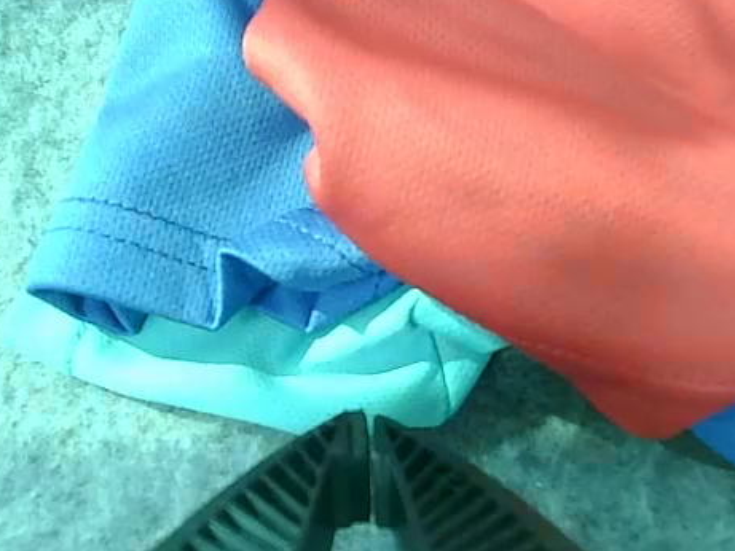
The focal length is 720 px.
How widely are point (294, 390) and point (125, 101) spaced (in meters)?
0.067

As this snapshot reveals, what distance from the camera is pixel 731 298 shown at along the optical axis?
111mm

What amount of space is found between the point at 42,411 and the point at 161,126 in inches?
2.73

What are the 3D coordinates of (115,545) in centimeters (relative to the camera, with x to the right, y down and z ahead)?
(-5.2, 5.6, 15.0)

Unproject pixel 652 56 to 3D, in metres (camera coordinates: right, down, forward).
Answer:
(0.050, -0.038, 0.126)

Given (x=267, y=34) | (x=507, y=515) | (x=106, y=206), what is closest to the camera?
(x=507, y=515)

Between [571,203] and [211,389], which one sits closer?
[571,203]

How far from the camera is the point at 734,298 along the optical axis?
0.363 ft

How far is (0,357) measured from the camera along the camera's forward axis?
0.166 metres

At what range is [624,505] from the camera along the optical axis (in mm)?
144

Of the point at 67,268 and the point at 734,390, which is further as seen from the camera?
the point at 67,268

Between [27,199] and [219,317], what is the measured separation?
7.4cm

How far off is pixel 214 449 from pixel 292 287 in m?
0.044

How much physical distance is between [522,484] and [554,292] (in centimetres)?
5.3

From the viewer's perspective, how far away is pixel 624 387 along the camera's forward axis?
121mm

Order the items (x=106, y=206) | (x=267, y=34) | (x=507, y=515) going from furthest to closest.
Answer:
(x=106, y=206) → (x=267, y=34) → (x=507, y=515)

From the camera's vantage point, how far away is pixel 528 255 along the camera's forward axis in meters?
0.113

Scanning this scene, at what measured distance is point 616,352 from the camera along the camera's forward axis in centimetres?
11.5

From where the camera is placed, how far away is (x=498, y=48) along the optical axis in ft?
0.403

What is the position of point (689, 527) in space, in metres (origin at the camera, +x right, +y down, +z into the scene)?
(0.066, 0.052, 0.142)

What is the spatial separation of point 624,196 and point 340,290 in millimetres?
55

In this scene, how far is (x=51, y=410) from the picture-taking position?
0.161 metres
